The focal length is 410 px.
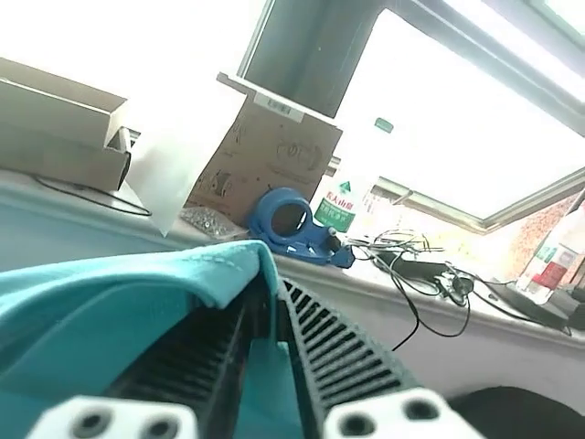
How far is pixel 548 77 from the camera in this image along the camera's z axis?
93.3 centimetres

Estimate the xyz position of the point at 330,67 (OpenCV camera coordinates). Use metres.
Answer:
(0.050, -0.262, 0.708)

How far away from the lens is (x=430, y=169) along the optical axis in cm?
103.1

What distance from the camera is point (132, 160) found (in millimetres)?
585

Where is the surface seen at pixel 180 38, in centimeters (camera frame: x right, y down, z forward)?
(-21.5, -32.2, 73.7)

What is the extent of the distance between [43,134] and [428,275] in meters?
0.639

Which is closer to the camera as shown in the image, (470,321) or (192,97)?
(192,97)

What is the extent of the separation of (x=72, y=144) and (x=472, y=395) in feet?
2.639

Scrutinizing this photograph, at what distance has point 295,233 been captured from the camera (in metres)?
0.628

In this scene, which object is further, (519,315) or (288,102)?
(519,315)

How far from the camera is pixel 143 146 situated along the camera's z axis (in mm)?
581

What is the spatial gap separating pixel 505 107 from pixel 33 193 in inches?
38.99

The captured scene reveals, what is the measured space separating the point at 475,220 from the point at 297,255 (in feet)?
2.421

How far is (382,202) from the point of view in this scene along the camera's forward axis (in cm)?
107.3

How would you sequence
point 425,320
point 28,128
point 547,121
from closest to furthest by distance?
point 28,128, point 425,320, point 547,121

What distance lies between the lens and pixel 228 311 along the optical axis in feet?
0.369

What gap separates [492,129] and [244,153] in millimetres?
709

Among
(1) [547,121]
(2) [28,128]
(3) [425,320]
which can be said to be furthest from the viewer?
(1) [547,121]

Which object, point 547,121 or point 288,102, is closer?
point 288,102

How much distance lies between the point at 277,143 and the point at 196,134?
13.0cm

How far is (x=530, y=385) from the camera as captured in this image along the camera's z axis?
2.803 ft

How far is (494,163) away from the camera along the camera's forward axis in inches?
41.86

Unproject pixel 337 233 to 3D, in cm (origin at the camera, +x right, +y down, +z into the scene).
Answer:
(5.8, 2.2, 65.6)
